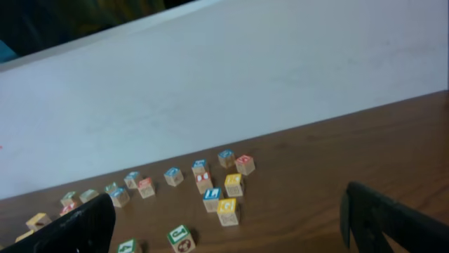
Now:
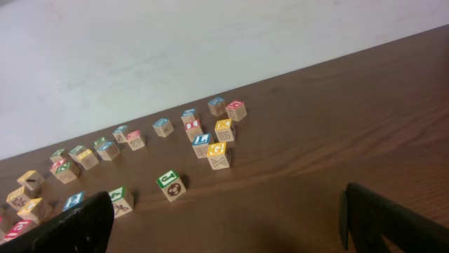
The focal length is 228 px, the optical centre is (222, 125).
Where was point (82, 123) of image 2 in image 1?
[94, 165]
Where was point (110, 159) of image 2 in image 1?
[120, 205]
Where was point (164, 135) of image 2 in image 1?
[174, 184]
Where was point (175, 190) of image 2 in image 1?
[185, 246]
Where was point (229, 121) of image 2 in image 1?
[238, 176]
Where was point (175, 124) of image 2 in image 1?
[185, 173]
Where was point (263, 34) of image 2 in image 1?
[271, 93]
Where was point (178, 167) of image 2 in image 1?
[187, 220]
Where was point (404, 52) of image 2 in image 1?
[402, 115]
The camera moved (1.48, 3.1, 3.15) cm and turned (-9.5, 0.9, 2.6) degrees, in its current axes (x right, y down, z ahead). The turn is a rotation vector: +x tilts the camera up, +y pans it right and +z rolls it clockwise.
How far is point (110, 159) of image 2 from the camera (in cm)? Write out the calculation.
Match in image 1: (120, 205)
Lens distortion: small
With the camera's turn undone = (120, 205) rotated by (9.5, -0.9, -2.6) degrees = (123, 169)
Shift in x = 123 - 110 = 13 px
Pixels from centre = 123 - 222 = -99 px
Depth = (focal length × move right - pixels from centre × move ahead) / shift = (228 × 1.48 - (-99) × 3.15) / 13 = (337.44 - (-311.85)) / 13 = 649.29 / 13 = 49.9 cm
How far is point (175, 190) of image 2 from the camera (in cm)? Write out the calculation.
Match in image 1: (185, 246)
Lens distortion: small
With the camera's turn undone = (185, 246) rotated by (9.5, -0.9, -2.6) degrees = (188, 203)
Shift in x = 188 - 175 = 13 px
Pixels from centre = 188 - 222 = -34 px
Depth = (focal length × move right - pixels from centre × move ahead) / shift = (228 × 1.48 - (-34) × 3.15) / 13 = (337.44 - (-107.1)) / 13 = 444.54 / 13 = 34.2 cm
